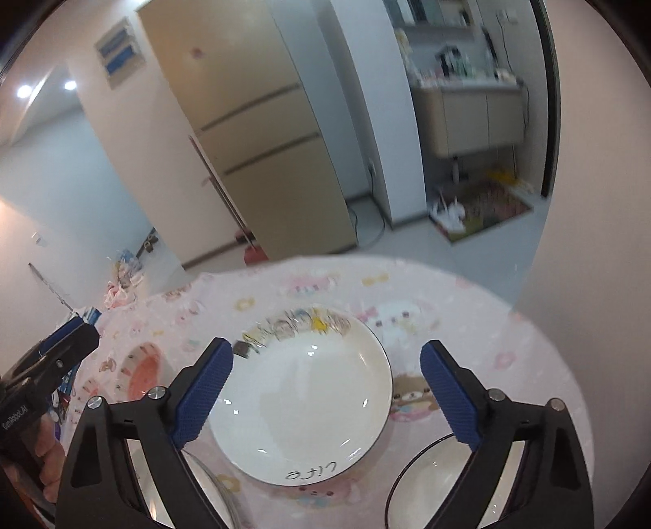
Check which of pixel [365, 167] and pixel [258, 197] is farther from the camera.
pixel [365, 167]
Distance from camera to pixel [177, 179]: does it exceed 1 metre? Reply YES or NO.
YES
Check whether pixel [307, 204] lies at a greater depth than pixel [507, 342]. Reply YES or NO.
YES
